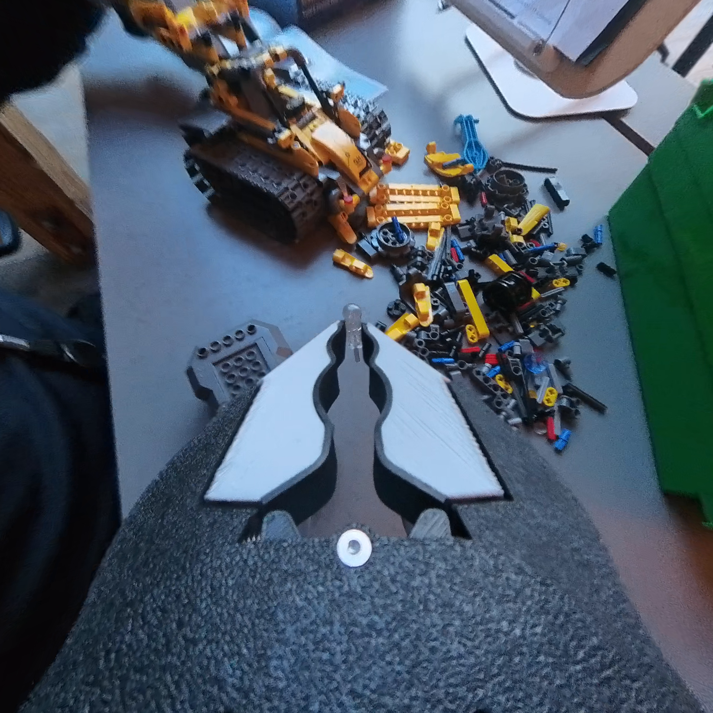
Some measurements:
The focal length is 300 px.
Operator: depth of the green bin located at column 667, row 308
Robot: Approximately 21.4 centimeters.
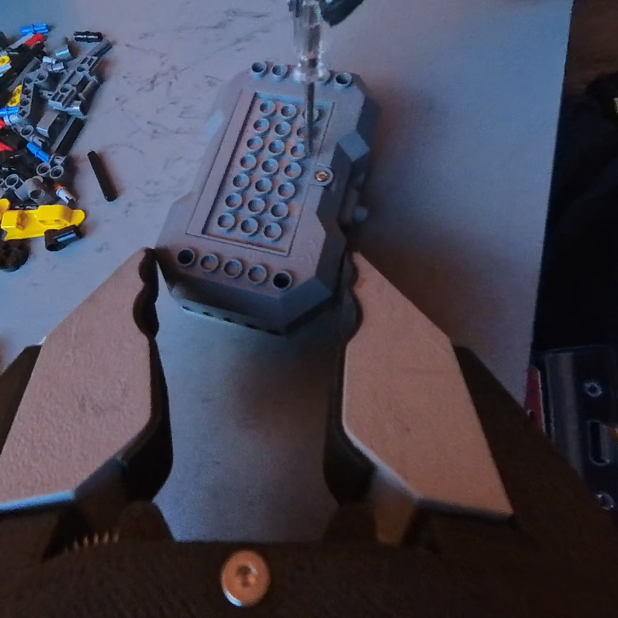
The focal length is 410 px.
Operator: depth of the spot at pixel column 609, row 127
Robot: Approximately 29.2 centimeters.
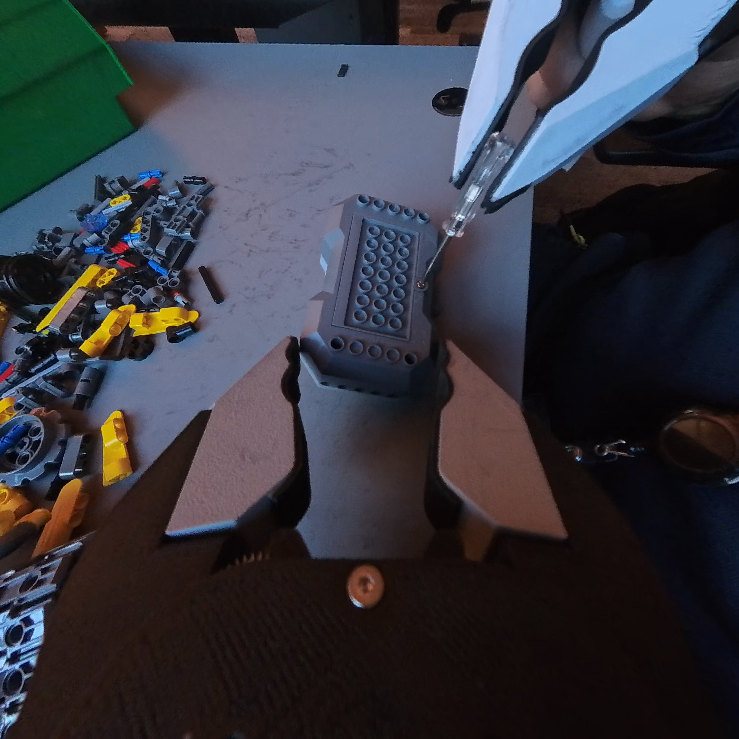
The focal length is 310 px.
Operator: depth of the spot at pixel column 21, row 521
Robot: Approximately 13.2 centimeters.
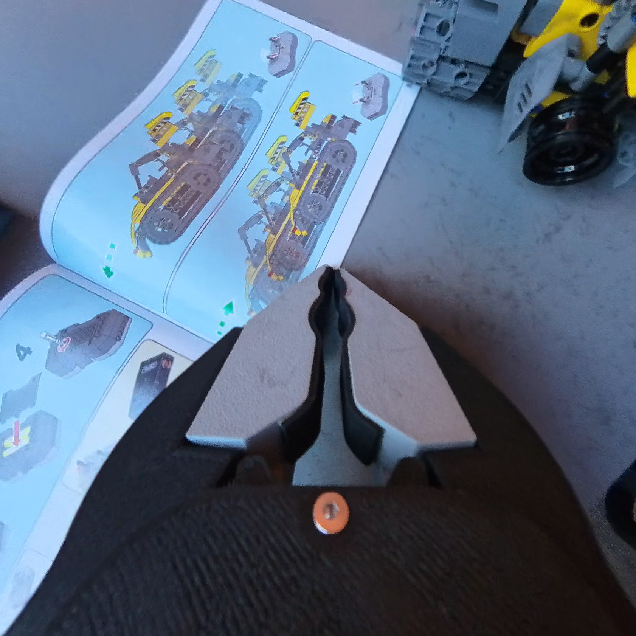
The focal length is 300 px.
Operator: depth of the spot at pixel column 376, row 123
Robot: Approximately 15.8 centimeters.
